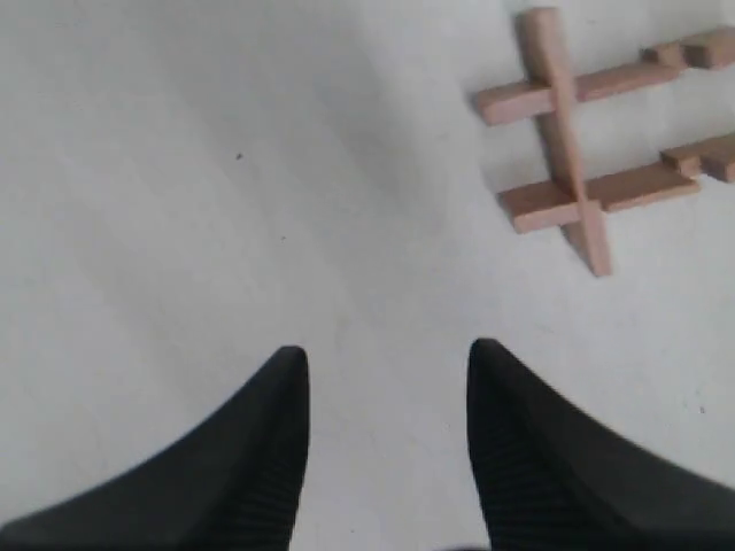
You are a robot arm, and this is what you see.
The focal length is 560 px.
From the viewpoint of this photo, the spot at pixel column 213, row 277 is 0.198 m away.
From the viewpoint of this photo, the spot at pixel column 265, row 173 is 0.183 m away.
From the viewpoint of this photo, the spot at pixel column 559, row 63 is 0.164 m away.
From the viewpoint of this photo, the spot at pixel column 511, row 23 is 0.165 m away.
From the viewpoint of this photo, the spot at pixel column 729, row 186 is 0.179 m away.
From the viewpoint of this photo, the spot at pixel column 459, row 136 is 0.177 m away.
